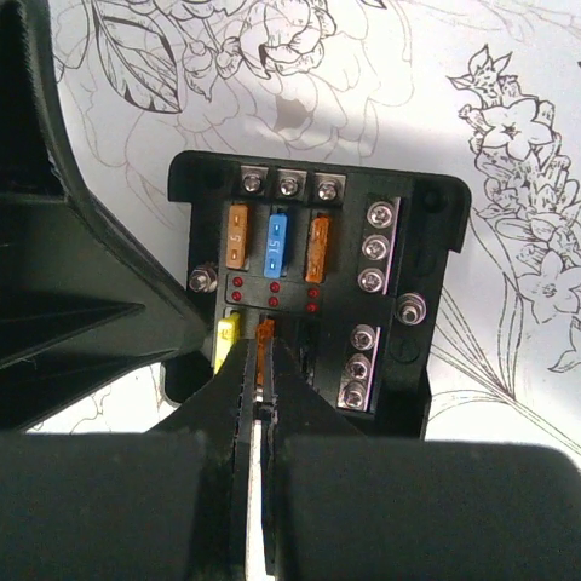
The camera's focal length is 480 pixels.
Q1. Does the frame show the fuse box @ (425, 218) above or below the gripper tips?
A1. Above

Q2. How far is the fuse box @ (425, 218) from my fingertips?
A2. 3 inches

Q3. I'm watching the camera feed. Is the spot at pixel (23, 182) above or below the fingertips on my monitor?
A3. Above

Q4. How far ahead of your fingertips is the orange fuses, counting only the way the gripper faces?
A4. 1 inch

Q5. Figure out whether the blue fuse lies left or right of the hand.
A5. Right

